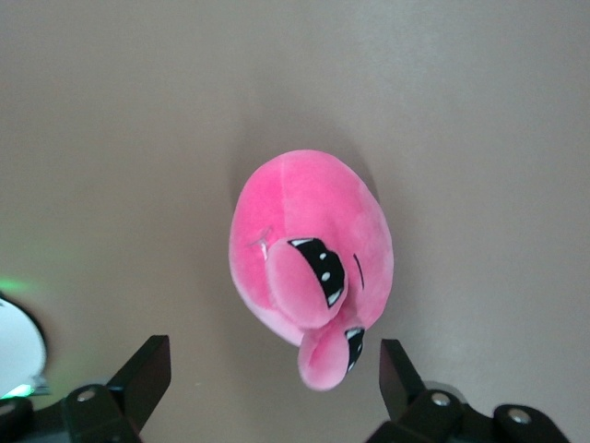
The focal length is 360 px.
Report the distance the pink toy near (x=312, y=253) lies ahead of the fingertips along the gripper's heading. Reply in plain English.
Looking down the gripper's axis, the fingertips are behind the pink toy near (x=312, y=253) by 74 mm.
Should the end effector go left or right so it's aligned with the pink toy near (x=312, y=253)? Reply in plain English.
The pink toy near (x=312, y=253) lies to the gripper's right.
